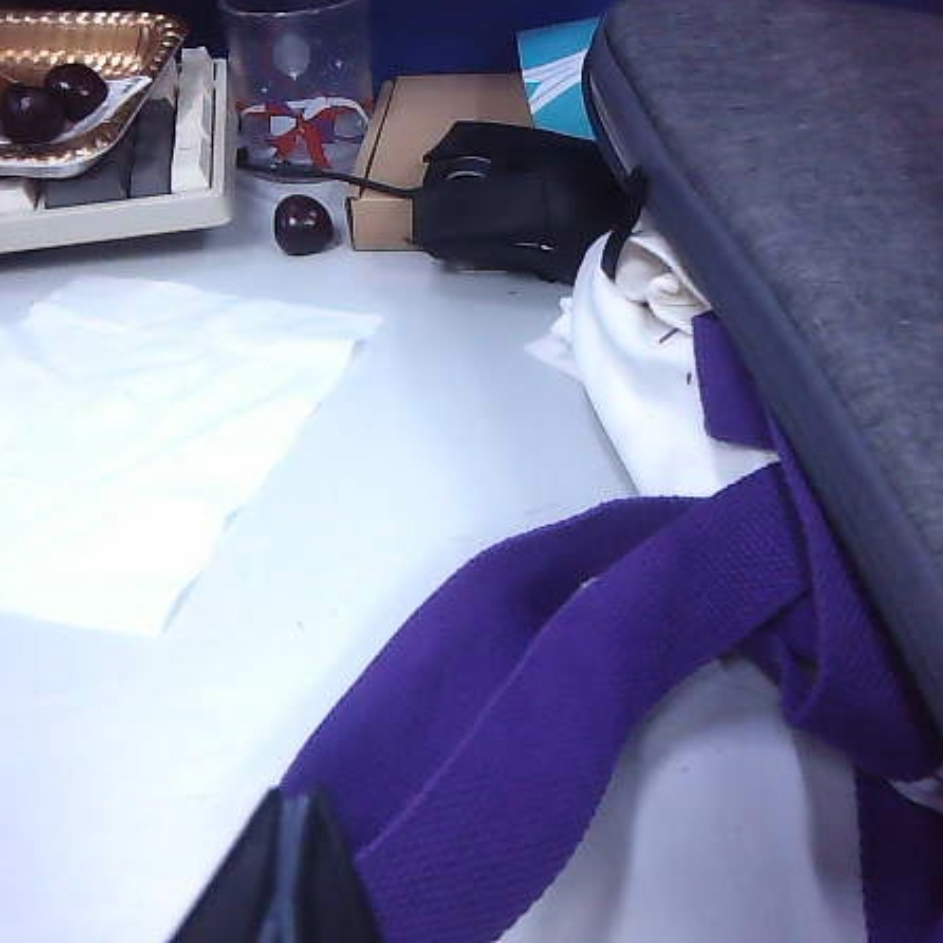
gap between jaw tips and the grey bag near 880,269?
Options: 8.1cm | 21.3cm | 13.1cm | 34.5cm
21.3cm
